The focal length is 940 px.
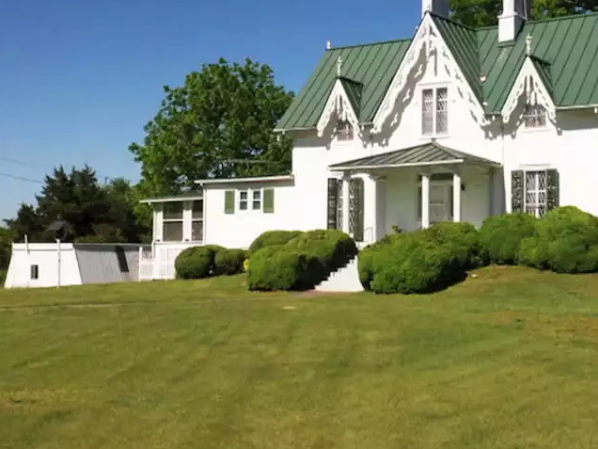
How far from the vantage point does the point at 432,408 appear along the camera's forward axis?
35.6ft

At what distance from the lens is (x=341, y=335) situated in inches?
637

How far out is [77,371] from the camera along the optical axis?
46.3ft

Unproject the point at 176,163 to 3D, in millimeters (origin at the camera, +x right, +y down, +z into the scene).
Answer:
(-6970, -3521, 55056)

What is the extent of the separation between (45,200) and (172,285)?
110 ft

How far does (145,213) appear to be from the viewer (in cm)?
5968

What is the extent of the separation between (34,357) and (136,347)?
156 centimetres

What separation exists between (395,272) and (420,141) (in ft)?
32.1

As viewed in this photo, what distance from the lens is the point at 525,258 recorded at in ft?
84.1

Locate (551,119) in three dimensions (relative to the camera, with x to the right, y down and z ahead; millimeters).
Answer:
(8210, -3431, 29915)

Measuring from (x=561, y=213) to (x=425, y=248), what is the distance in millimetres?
4447

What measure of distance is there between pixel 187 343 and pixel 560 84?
1870cm

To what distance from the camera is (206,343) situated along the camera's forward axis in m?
16.1

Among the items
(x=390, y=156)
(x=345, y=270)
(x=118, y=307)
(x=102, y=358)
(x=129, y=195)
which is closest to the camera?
(x=102, y=358)

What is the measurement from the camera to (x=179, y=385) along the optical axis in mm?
12855

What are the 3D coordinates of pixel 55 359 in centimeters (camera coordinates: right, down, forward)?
(-374, 207, 1516)

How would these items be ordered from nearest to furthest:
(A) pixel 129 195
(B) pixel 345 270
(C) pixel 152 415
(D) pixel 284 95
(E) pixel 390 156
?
(C) pixel 152 415 → (B) pixel 345 270 → (E) pixel 390 156 → (D) pixel 284 95 → (A) pixel 129 195

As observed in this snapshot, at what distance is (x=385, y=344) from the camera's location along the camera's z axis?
15104mm

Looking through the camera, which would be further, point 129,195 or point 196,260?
point 129,195

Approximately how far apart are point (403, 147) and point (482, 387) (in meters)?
22.0

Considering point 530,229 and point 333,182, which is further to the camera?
point 333,182

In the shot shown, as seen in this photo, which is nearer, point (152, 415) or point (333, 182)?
point (152, 415)

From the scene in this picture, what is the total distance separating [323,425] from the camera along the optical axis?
10.4 meters
